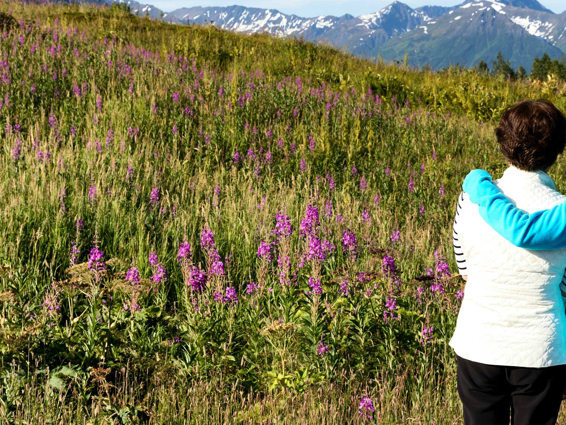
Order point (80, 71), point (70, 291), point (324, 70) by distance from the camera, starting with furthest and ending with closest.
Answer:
point (324, 70) → point (80, 71) → point (70, 291)

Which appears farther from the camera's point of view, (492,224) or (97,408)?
(97,408)

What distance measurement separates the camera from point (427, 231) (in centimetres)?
678

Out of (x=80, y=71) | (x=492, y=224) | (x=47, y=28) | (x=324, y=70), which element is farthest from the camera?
(x=324, y=70)

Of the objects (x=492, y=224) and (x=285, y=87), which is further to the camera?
(x=285, y=87)

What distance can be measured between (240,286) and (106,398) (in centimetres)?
185

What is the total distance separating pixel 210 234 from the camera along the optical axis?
5.52 metres

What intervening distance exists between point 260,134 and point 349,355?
17.2 feet

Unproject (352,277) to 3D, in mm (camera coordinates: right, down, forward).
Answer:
(556, 513, 5314)

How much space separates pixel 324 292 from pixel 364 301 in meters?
0.35

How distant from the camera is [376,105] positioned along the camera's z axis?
12.2 meters

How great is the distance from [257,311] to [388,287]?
100cm

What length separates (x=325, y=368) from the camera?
4.53 metres

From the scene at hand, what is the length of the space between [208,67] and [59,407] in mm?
9737

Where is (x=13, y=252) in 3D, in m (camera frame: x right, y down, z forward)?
(-2.13, 0.31, 5.49)

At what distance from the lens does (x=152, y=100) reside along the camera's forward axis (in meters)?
9.19

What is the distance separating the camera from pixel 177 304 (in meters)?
5.39

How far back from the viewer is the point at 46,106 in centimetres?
919

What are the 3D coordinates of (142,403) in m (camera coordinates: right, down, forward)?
(-0.83, 1.14, 4.14)

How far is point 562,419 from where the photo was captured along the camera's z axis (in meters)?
4.38

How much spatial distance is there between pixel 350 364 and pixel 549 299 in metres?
2.27

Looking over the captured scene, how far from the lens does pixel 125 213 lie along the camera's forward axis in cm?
638

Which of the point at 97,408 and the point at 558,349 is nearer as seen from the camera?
the point at 558,349
